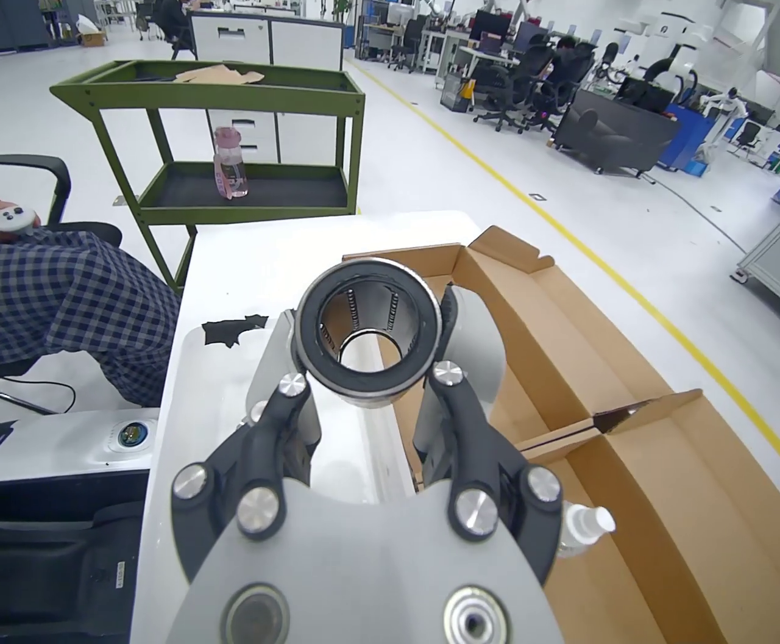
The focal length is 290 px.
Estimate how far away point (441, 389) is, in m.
0.086
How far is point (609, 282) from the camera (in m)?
1.536
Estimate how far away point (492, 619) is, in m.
0.042
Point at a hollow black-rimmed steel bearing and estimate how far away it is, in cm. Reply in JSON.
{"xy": [368, 277], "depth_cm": 11.3}
